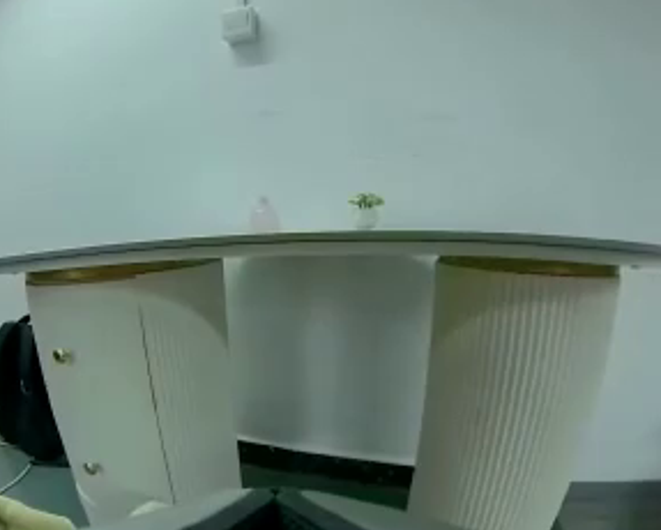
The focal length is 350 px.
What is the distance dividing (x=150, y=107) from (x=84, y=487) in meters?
1.028

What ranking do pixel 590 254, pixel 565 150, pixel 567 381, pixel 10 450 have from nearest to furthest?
pixel 590 254
pixel 567 381
pixel 565 150
pixel 10 450

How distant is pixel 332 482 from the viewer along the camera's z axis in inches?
37.37

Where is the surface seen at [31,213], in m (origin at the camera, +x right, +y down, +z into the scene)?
(-1.140, -0.246, 1.066)

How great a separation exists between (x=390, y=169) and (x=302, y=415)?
732 mm

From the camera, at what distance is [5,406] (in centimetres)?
88.0

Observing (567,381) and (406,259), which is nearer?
(567,381)

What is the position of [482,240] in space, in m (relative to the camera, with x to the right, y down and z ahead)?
(0.161, -0.028, 0.366)

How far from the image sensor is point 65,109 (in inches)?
39.05

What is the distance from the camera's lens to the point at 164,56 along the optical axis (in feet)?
3.013

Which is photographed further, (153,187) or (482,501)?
(153,187)

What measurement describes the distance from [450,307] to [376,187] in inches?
17.86

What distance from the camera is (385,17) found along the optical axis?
2.691ft

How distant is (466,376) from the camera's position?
18.52 inches

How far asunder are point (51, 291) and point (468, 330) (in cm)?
62.4

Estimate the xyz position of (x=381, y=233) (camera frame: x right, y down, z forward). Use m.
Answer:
(0.055, -0.034, 0.383)

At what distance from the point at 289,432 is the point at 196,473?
46.6cm

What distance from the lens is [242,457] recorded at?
1.015 meters

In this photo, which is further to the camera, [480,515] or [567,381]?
[480,515]

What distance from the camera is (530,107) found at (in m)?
0.795

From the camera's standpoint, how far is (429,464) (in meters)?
0.536

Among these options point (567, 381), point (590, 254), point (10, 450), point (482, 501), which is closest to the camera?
point (590, 254)

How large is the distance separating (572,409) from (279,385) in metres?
0.766
